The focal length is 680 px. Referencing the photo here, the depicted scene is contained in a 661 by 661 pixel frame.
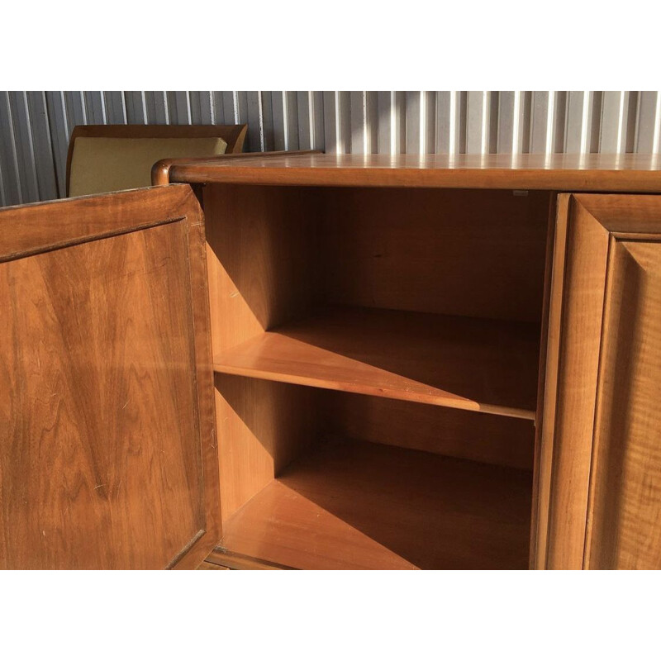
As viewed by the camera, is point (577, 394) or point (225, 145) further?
point (225, 145)

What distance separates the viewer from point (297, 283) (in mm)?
1320

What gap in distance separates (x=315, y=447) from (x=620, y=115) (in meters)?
0.87

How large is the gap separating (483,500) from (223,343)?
57 cm

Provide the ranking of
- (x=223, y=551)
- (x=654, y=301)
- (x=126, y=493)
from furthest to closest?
(x=223, y=551)
(x=126, y=493)
(x=654, y=301)

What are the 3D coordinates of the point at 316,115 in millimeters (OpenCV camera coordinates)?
(-30, -443, 1391)

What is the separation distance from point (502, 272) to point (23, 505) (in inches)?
35.5

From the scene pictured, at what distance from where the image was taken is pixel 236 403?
44.8 inches

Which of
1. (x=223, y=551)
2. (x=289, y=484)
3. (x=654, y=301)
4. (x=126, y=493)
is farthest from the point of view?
(x=289, y=484)

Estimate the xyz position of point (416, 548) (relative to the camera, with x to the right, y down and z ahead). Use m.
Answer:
(0.14, 0.36, 1.11)

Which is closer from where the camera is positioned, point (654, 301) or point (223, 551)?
point (654, 301)

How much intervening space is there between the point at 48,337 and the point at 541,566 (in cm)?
64

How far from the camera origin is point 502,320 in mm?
1283

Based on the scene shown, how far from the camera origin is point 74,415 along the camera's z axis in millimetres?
746

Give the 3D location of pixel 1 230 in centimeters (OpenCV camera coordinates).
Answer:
(-30, -9, 62)

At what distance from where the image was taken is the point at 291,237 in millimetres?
1275

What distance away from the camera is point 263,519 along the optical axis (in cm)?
119

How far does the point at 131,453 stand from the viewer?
852mm

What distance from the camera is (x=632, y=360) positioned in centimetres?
74

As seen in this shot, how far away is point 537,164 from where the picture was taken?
88 centimetres

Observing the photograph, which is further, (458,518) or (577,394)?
(458,518)

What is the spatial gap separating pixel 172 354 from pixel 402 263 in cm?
58

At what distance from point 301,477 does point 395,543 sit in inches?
11.1
